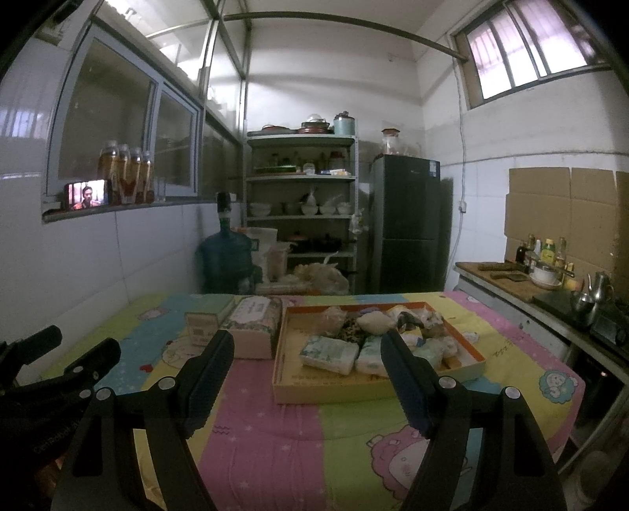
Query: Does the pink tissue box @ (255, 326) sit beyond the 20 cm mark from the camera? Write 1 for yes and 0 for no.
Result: 1
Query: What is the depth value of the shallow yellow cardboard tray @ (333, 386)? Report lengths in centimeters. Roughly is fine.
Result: Approximately 26 cm
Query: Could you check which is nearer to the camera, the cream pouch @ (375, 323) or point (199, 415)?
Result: Point (199, 415)
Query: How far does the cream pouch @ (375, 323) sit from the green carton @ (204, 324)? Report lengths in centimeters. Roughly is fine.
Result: Approximately 28 cm
